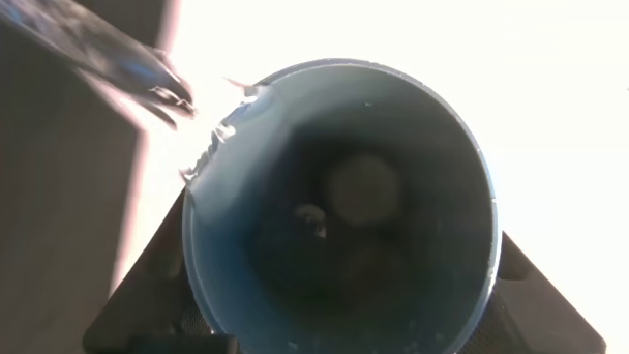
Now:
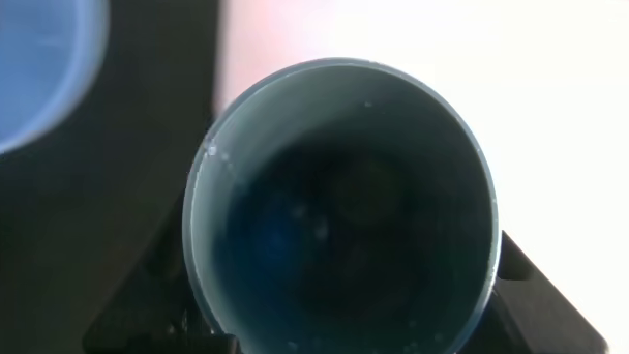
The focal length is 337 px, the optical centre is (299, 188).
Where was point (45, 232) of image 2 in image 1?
out of view
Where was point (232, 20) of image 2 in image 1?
out of view
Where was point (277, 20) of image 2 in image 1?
out of view
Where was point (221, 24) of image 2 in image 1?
out of view
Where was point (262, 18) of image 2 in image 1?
out of view
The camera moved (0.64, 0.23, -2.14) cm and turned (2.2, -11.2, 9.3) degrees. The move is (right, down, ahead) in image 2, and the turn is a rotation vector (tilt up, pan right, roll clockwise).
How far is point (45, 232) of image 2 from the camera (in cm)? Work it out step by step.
In image 1: out of view, so can't triangulate
Estimated depth ≈ 23.2 cm
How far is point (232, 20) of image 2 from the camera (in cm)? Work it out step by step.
In image 1: out of view, so can't triangulate
Estimated depth ≈ 37.5 cm
